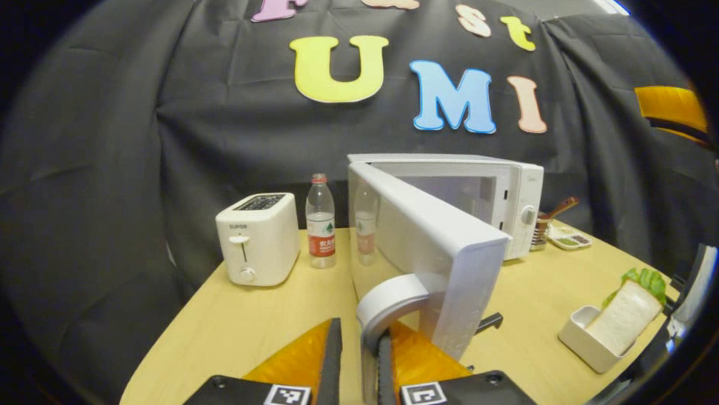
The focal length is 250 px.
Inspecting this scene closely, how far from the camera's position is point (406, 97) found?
30.77 inches

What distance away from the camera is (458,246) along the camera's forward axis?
0.353 ft

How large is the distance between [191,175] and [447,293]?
0.890 meters

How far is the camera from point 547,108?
0.856 meters

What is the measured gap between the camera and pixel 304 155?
774mm

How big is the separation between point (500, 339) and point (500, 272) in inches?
9.61

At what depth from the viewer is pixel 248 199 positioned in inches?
22.83

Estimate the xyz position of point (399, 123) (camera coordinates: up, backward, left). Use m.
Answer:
(0.309, -0.801, -0.138)

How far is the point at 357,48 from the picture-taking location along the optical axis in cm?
72.3

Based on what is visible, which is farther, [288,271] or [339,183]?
[339,183]

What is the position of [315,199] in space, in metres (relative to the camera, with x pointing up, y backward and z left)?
(0.009, -0.557, 0.100)

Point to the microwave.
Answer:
(479,192)

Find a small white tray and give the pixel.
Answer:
(583,339)

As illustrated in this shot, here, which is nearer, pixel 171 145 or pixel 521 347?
pixel 521 347

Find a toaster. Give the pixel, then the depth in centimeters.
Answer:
[257,237], 43.4 centimeters

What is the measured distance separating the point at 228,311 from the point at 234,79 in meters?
0.794

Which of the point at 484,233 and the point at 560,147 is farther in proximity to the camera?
the point at 560,147

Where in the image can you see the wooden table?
(234, 327)

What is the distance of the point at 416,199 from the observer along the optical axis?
188 millimetres

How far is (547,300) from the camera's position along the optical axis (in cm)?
35.1

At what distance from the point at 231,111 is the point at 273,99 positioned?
0.149 meters
